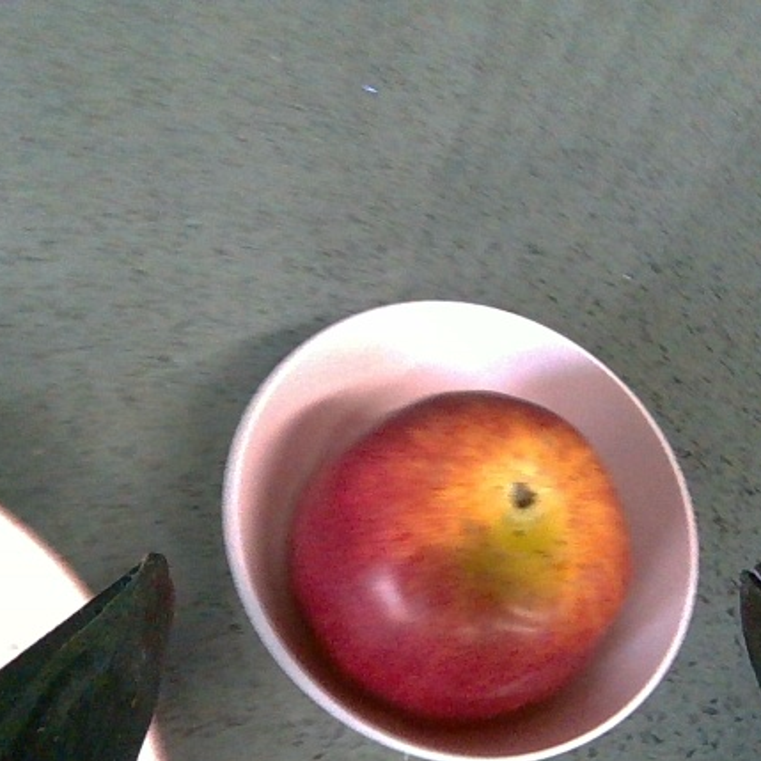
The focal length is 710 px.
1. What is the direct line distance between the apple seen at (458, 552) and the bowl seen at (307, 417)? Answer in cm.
~6.5 centimetres
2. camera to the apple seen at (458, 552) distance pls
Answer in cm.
Roughly 13.9 centimetres from the viewpoint.
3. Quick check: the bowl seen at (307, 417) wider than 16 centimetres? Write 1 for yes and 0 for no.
0
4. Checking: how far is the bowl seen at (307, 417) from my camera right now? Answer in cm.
Maybe 18.7 centimetres.
